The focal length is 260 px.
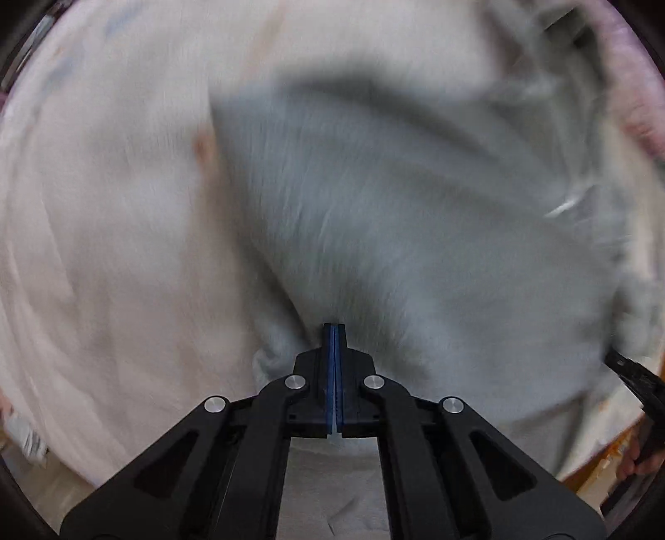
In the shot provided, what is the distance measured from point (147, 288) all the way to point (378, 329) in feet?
0.470

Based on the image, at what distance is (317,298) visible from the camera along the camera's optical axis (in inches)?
4.90

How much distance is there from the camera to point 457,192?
132 millimetres

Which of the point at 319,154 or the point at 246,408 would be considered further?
the point at 319,154

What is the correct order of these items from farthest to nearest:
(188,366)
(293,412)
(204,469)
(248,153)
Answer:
(188,366) > (248,153) > (293,412) > (204,469)

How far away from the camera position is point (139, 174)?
122 mm

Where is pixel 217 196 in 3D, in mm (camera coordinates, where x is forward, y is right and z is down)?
(130, -65, -40)

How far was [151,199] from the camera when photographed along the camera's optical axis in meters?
0.125

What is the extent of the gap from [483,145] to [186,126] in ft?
0.628

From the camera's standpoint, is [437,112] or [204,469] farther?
[437,112]

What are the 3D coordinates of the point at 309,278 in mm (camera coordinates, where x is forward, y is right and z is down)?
(123, -11, 5)

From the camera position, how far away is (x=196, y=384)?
140 mm

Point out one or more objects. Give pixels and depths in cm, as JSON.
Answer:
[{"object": "grey hooded sweatshirt", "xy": [415, 216], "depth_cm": 12.9}]

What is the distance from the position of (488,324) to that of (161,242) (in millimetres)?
213

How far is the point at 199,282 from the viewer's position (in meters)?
0.135

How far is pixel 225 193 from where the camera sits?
0.131 meters

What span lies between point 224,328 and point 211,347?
16 millimetres

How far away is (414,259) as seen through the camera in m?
0.130
